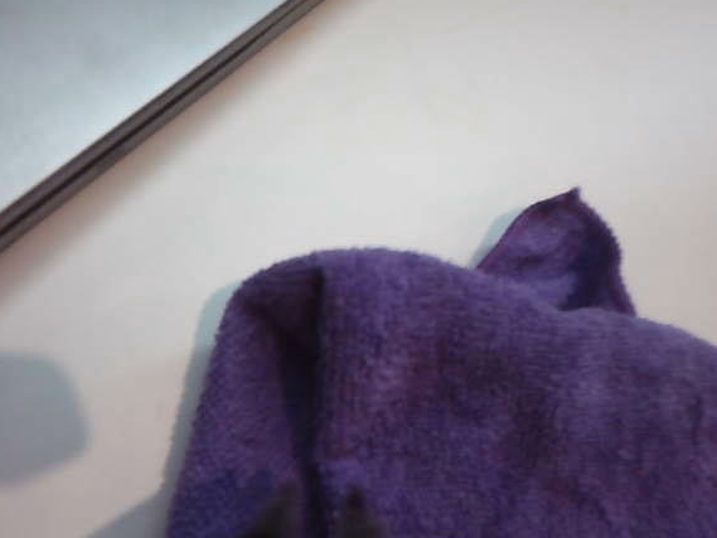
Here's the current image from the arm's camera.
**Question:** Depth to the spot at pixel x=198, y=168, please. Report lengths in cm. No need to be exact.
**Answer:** About 17 cm from the camera.

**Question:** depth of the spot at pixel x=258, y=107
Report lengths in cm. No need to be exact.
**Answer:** It's about 18 cm away.

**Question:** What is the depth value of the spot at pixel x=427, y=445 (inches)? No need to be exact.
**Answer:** It's 5 in away.

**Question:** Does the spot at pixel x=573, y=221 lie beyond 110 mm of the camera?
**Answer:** yes

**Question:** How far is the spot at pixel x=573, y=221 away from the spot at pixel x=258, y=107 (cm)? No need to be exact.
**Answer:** 11 cm or so.

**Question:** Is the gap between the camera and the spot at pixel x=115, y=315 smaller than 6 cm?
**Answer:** no

